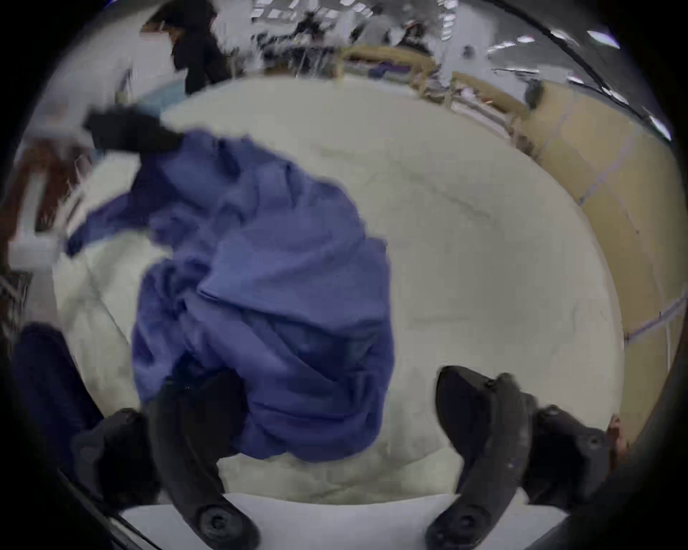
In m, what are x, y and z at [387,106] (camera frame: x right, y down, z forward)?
(0.119, -0.462, 0.420)

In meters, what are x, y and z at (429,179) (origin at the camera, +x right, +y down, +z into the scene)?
(0.132, -0.149, 0.273)

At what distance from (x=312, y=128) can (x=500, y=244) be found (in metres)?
0.371

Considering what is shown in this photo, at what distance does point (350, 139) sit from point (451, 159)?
0.642ft

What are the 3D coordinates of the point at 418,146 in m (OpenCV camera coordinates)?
(0.141, -0.245, 0.317)

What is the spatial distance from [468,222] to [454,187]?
0.071 metres

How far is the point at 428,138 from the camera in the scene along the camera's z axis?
0.342 m

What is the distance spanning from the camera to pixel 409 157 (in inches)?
11.52

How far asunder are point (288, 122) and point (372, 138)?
6.56 inches

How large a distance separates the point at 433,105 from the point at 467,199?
1.971 ft

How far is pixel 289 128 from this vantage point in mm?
299

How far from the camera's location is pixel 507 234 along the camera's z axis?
0.825ft

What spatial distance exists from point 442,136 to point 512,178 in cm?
19.9

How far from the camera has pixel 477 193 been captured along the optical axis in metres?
0.279

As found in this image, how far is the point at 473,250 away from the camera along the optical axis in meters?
0.227

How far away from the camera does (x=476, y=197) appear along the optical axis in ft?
0.897

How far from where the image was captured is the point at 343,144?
286 millimetres

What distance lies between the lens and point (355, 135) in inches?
12.00
